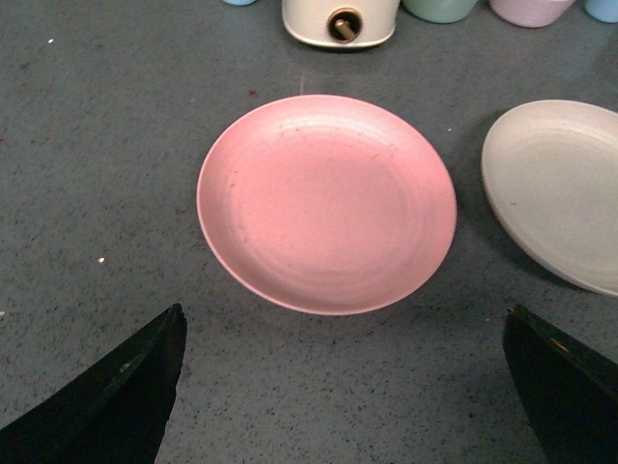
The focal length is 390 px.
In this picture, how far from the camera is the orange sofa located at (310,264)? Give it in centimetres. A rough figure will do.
Not in view.
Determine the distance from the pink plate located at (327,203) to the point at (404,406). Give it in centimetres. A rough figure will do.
~18 cm.
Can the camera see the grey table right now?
Yes.
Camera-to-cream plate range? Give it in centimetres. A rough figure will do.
~37 cm.
